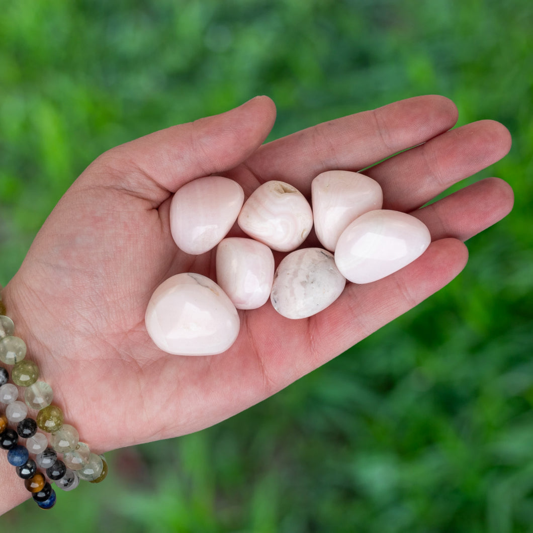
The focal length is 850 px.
what depth is the gray veined tumbled stone at 305,283 at -> 29.3 centimetres
From this vantage point, how far off is the spot at 2,81? -> 41.4 centimetres
what is distance of the spot at 502,264 to the camera -> 34.9 centimetres
